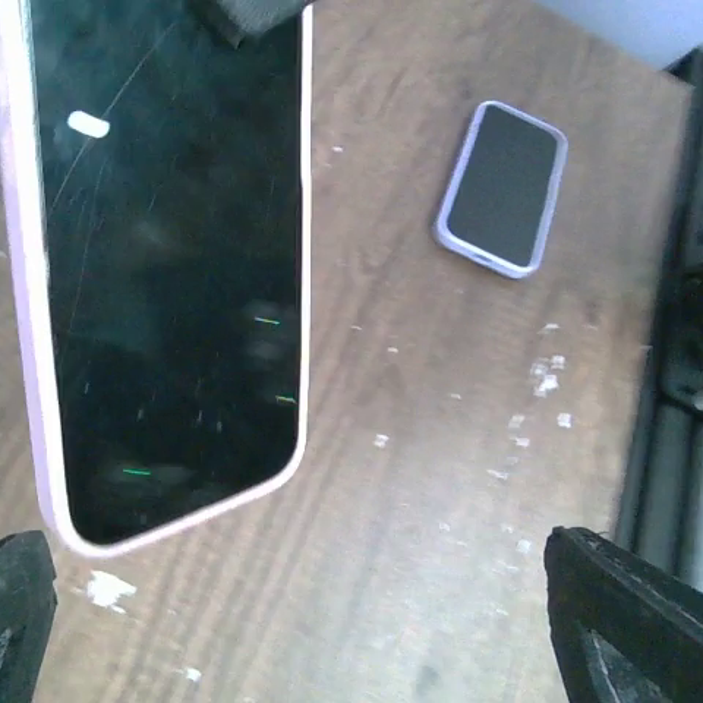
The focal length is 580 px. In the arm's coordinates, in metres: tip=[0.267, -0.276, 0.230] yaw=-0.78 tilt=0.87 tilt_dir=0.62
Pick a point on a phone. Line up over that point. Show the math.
Phone: pixel (155, 139)
Going straight down, the gripper lands at: (214, 596)
Offset right in the picture: about -0.030 m
Offset up in the picture: about 0.081 m
Picture right, in the arm's axes = (cos(yaw), sin(yaw)) = (cos(-0.78), sin(-0.78)) = (0.711, -0.703)
Picture up, in the arm's axes = (-sin(yaw), cos(yaw)) = (0.703, 0.711)
Move = offset right * picture right + offset up * picture up = -0.030 * (0.711, -0.703) + 0.081 * (0.703, 0.711) = (0.036, 0.079) m
Target = tip + move = (0.267, -0.276) + (0.036, 0.079) = (0.303, -0.197) m
Distance to move = sqrt(0.036^2 + 0.079^2) = 0.087 m
Lined up already (within 0.02 m)? 0.087 >= 0.02, so no
